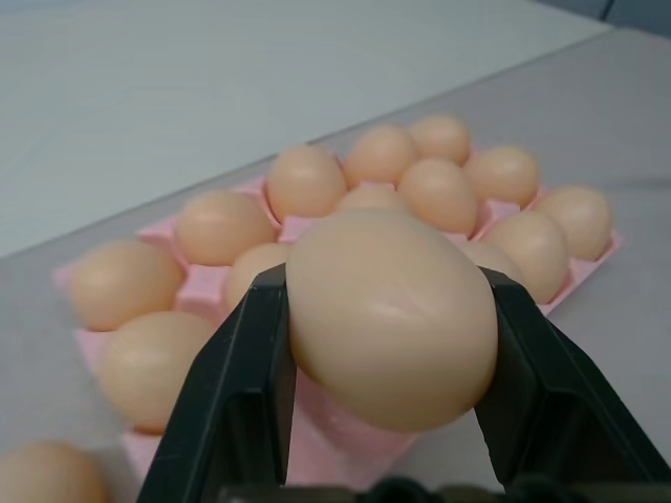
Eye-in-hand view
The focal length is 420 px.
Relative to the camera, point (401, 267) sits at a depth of 3 inches.
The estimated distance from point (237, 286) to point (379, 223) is 3 inches.
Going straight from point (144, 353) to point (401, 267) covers 3 inches.
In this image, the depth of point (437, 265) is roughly 3 inches.
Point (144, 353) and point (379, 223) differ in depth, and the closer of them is point (379, 223).
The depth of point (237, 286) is 5 inches.
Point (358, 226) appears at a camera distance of 3 inches.
